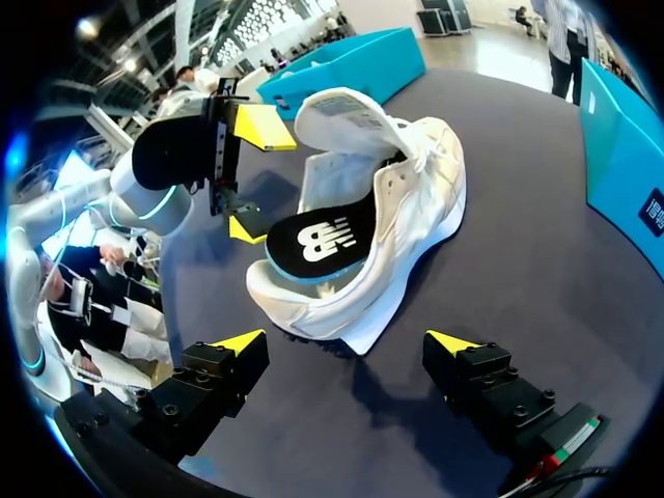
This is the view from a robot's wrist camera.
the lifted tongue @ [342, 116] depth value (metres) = 0.128
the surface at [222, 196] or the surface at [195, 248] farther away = surface at [195, 248]
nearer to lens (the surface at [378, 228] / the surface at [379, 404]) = surface at [378, 228]
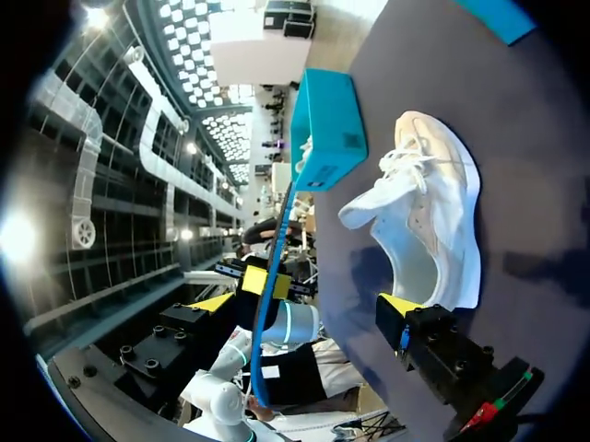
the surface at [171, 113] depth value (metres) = 4.496
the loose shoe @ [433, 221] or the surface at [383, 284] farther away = surface at [383, 284]
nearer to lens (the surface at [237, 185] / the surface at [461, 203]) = surface at [461, 203]
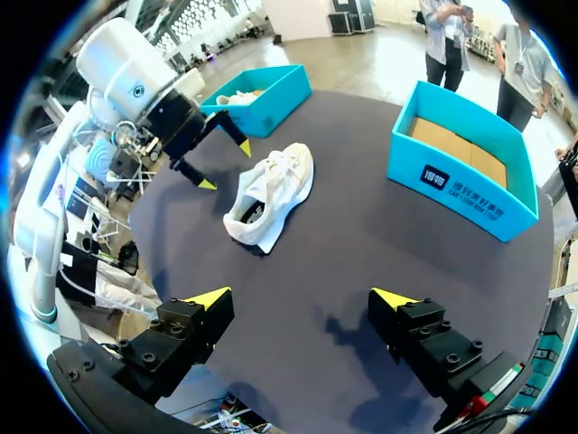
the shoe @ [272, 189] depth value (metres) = 0.361
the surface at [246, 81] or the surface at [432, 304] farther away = surface at [246, 81]
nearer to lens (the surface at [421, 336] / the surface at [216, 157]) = surface at [421, 336]
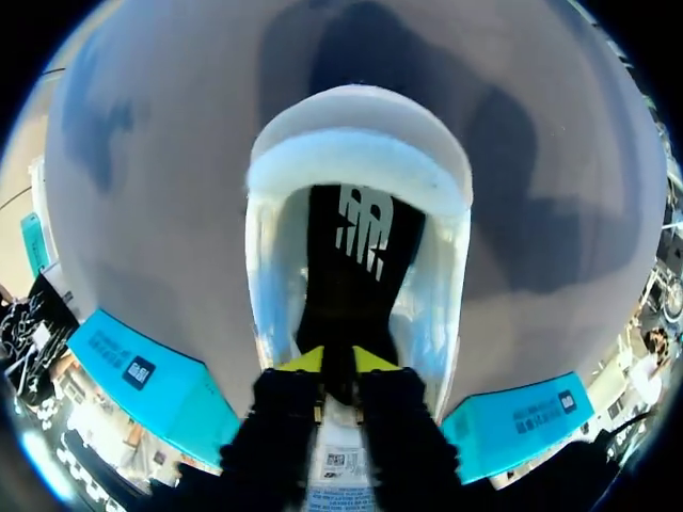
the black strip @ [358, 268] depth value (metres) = 0.122
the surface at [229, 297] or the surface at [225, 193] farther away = surface at [229, 297]
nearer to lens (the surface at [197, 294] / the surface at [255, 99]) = surface at [255, 99]
